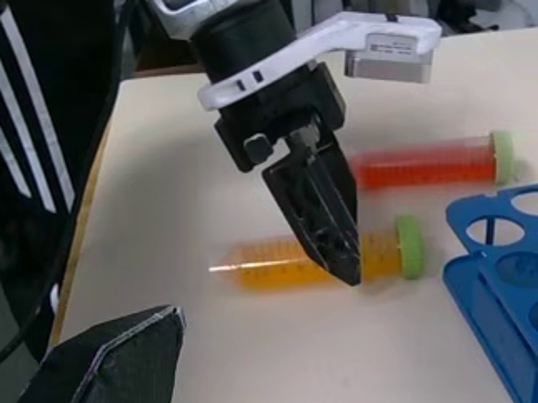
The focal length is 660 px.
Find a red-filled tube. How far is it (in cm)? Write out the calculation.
Pixel: (427, 160)
Edges: (430, 145), (436, 185)
Apparent size = sqrt((436 - 430)^2 + (185 - 145)^2) = 40 px
True size: about 2.6 cm
Depth = focal length * true size / apparent size = 660 * 2.6 / 40 = 42.9 cm
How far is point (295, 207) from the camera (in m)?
0.318
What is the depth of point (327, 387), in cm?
30.4
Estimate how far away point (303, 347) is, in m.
0.326
